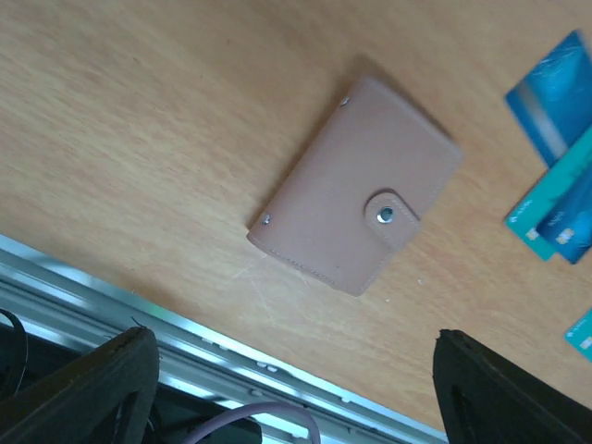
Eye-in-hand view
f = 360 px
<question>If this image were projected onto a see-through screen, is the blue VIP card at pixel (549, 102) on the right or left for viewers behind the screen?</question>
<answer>Left</answer>
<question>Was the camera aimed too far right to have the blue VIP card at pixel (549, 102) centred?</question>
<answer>No</answer>
